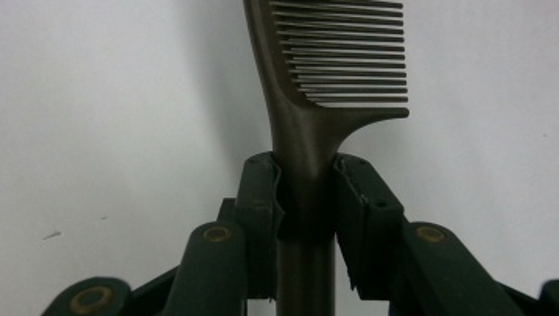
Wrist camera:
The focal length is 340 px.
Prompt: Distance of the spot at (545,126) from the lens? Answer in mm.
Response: 160 mm

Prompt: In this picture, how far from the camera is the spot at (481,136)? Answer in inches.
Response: 6.1 in

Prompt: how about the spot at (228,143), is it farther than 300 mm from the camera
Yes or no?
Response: No

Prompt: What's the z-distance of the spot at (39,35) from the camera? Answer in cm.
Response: 11.9 cm

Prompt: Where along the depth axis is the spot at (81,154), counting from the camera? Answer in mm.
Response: 124 mm

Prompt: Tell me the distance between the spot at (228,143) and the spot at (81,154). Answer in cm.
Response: 5.4 cm

